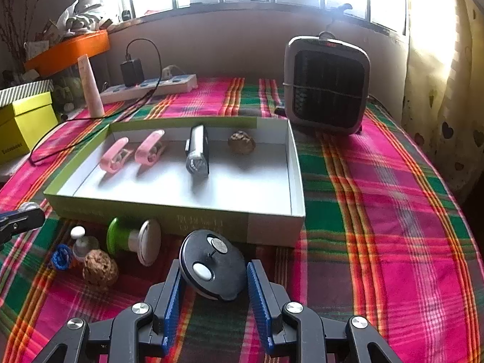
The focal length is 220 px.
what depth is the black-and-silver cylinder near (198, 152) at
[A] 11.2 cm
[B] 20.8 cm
[B]
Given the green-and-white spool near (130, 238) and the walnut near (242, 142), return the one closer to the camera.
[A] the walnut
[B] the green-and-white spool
[B]
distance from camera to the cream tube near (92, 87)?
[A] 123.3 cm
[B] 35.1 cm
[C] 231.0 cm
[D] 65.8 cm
[B]
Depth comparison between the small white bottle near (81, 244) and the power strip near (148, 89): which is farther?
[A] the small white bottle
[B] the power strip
[B]
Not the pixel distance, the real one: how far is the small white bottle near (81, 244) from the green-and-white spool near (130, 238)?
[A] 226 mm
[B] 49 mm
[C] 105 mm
[B]
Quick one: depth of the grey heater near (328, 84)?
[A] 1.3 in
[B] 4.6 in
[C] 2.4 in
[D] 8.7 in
[D]
